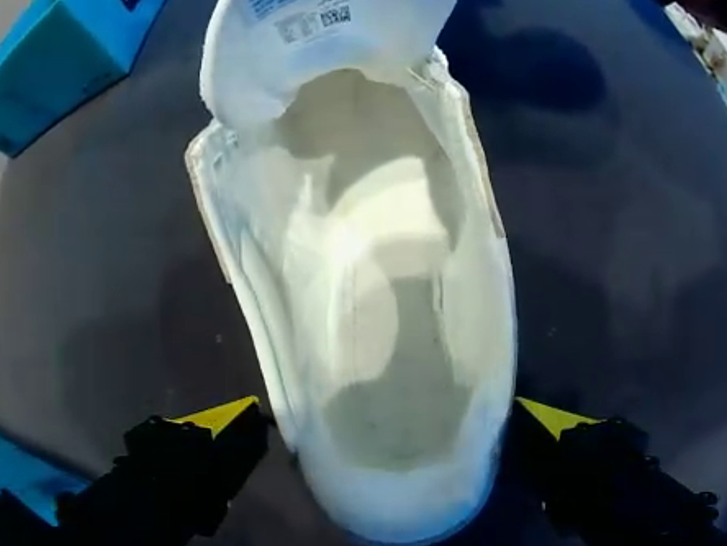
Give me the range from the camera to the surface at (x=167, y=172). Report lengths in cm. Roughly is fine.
Approximately 23 cm
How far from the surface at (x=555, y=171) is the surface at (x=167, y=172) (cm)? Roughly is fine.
Approximately 28 cm
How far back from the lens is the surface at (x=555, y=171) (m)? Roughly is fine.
Approximately 0.19 m
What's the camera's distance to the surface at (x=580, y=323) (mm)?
Approximately 170 mm
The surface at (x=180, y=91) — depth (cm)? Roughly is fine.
Approximately 25 cm
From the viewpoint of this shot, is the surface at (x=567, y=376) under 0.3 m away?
Yep
